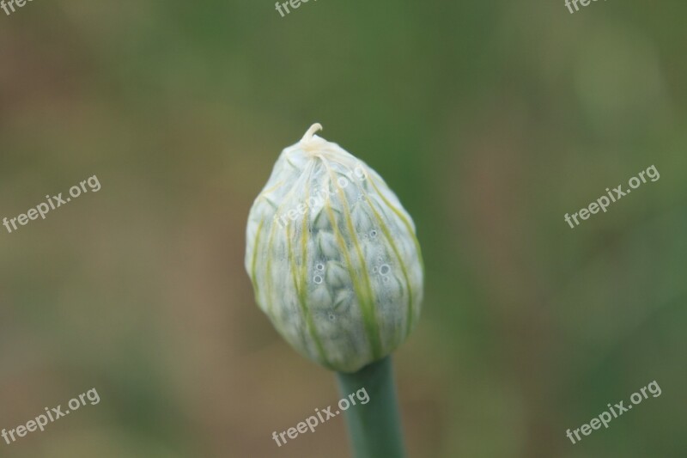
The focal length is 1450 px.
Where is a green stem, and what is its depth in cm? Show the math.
Position in the image: (374, 412)
Edges: (367, 365), (379, 456)
Size in the image = √((379 - 367)² + (456 - 365)²) = 92 px
Actual size ≈ 1.6 cm
Depth = focal length × actual size / size in the image = 1450 × 1.6 / 92 = 25.2 cm
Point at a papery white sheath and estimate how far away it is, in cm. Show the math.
Position in the image: (333, 256)
Edges: (300, 141), (366, 364)
Size in the image = √((366 - 300)² + (364 - 141)²) = 233 px
Actual size ≈ 3.9 cm
Depth = focal length × actual size / size in the image = 1450 × 3.9 / 233 = 24.3 cm
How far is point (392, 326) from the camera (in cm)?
24.7
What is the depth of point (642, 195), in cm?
38.4
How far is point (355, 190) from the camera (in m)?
0.242
